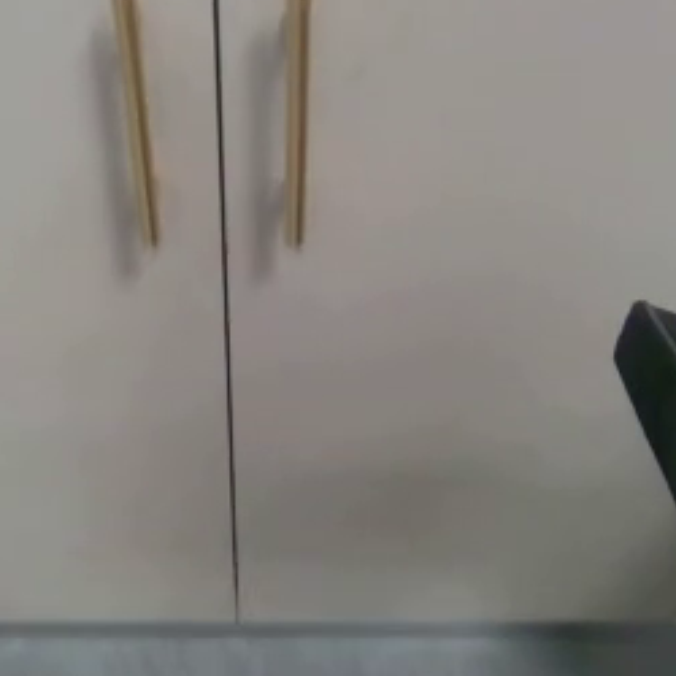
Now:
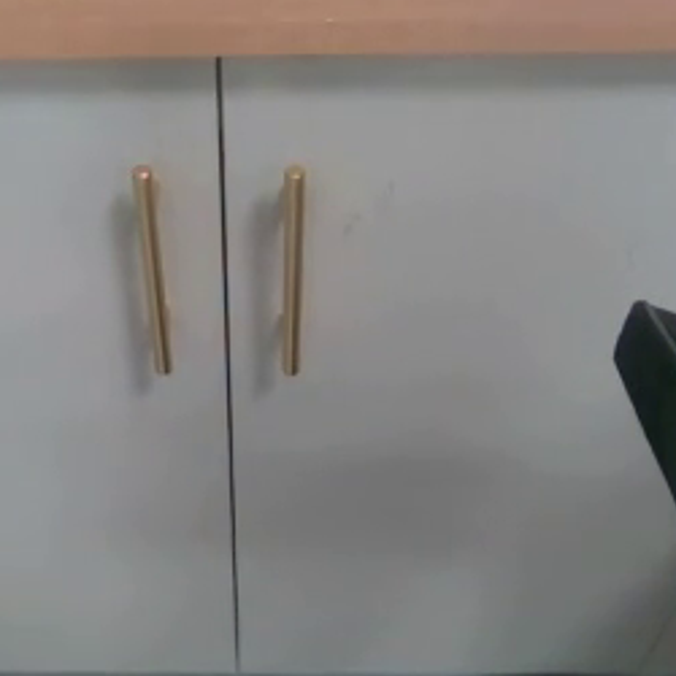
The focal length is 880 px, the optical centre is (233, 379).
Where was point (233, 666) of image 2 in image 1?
[234, 616]
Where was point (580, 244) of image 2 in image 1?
[621, 88]
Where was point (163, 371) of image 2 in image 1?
[152, 244]
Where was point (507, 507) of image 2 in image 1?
[532, 422]
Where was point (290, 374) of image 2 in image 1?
[293, 249]
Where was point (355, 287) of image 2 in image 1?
[367, 143]
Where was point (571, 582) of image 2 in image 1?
[601, 515]
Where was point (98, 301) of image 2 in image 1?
[78, 160]
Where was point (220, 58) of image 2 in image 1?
out of view
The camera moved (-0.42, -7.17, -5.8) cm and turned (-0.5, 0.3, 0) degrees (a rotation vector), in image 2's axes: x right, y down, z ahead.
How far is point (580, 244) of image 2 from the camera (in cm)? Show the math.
In image 1: (621, 88)
Lens distortion: small
Corrected for the turn = (621, 88) rotated by (0.5, -0.3, 0) degrees = (617, 80)
Parallax in y = 80 - 244 = -164 px
Pixels from centre = 80 - 379 = -299 px
Depth = (focal length * move down - pixels from centre * move ahead) / parallax = (880 * (-7.17) - (-299) * (-5.8)) / (-164) = (-6309.6 - 1734.2) / (-164) = -8043.8 / (-164) = 49.0 cm
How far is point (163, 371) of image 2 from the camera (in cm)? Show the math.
In image 1: (152, 244)
Lens distortion: small
Corrected for the turn = (152, 244) rotated by (0.5, -0.3, 0) degrees = (147, 236)
Parallax in y = 236 - 371 = -135 px
Pixels from centre = 236 - 379 = -143 px
Depth = (focal length * move down - pixels from centre * move ahead) / parallax = (880 * (-7.17) - (-143) * (-5.8)) / (-135) = (-6309.6 - 829.4) / (-135) = -7139 / (-135) = 52.9 cm
